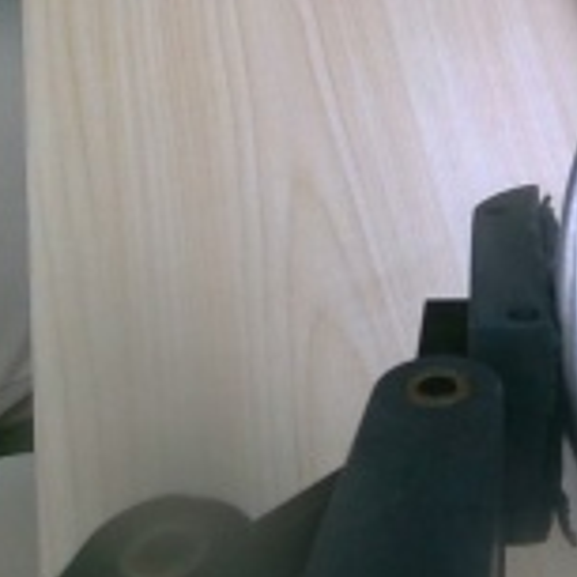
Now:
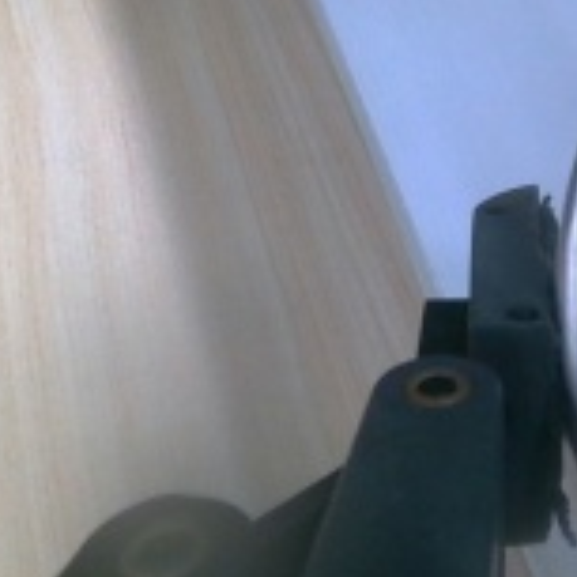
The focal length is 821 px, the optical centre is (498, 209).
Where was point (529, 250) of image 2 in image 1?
on the gripper
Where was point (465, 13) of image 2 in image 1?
out of view
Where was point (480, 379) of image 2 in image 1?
on the gripper
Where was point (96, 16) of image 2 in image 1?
out of view
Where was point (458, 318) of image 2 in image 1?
on the gripper
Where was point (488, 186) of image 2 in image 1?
out of view
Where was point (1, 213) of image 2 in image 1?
out of view
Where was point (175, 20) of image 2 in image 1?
out of view
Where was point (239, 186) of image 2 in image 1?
out of view
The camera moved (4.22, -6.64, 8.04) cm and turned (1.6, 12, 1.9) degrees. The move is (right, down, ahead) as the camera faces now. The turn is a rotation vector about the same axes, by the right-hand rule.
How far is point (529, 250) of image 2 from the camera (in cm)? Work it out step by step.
Same point in image 1: it moves with the camera, so can't triangulate
Estimated depth ≈ 9.5 cm
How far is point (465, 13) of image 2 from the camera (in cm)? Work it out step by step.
Same point in image 1: out of view, so can't triangulate
Estimated depth ≈ 24.2 cm
